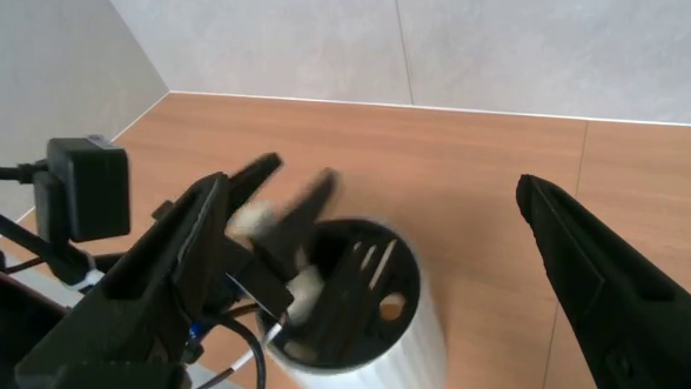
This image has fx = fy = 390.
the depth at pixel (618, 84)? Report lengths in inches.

The camera is 22.6 in from pixel (618, 84).

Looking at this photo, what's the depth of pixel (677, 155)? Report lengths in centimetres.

Close to 56.9 cm.

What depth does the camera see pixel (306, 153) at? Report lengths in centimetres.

Around 83.7 cm.

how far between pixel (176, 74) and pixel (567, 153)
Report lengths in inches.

It comes to 40.8 in.

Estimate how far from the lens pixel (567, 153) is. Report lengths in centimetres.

That's 61.8 cm.

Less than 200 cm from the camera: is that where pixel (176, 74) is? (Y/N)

Y

